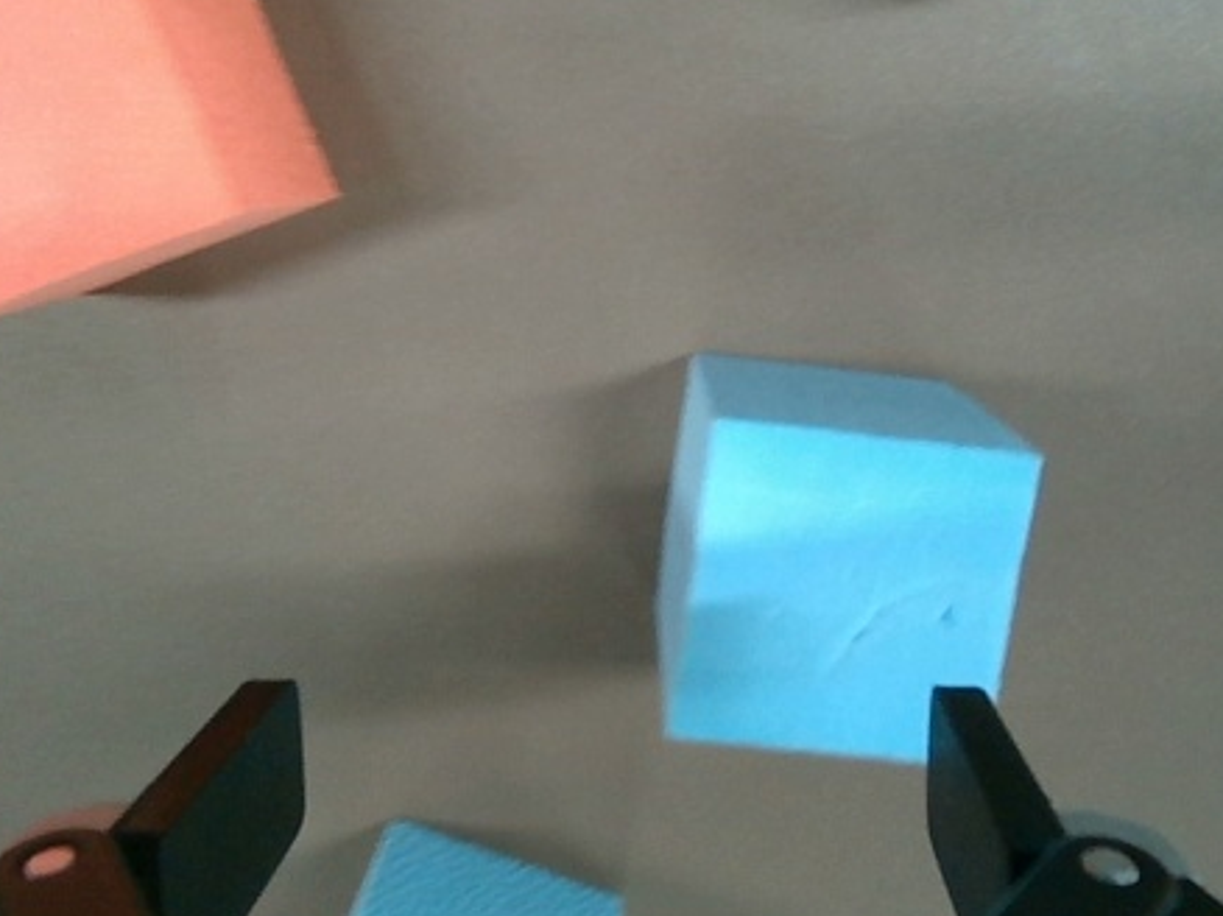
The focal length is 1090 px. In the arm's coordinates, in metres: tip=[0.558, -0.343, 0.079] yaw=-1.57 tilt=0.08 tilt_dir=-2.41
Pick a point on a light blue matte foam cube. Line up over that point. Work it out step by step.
Light blue matte foam cube: pixel (841, 551)
Spot straight below the gripper: (617, 552)
Error right in the picture ≈ 0.041 m
Error up in the picture ≈ 0.017 m
Picture right, in the arm's axes = (cos(yaw), sin(yaw)) = (cos(-1.57), sin(-1.57)) = (0.001, -1.000)
Picture up, in the arm's axes = (-sin(yaw), cos(yaw)) = (1.000, 0.001)
Move = error right · picture right + error up · picture up = 0.041 · (0.001, -1.000) + 0.017 · (1.000, 0.001) = (0.017, -0.041) m
Target = tip + move = (0.558, -0.343) + (0.017, -0.041) = (0.575, -0.384) m
Length of the move = √(0.017² + (-0.041)²) = 0.044 m
Lined up before moving (within 0.02 m)? 0.044 ≥ 0.02, so no
